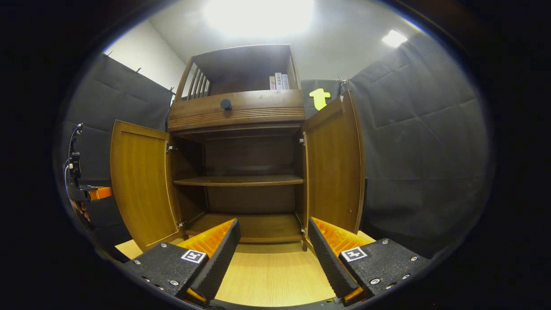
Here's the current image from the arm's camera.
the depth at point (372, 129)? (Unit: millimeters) The camera sees point (372, 129) at a depth of 822 mm.
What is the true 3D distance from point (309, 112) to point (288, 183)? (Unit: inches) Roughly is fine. Point (309, 112) and point (288, 183) sit about 40 in from each other.
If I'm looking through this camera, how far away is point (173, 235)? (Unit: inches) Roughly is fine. Point (173, 235) is at a depth of 14 in.
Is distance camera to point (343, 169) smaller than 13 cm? Nope
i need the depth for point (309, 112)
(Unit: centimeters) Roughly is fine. Along the camera's viewing axis, point (309, 112) is 126 cm out.
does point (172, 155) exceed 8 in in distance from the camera Yep
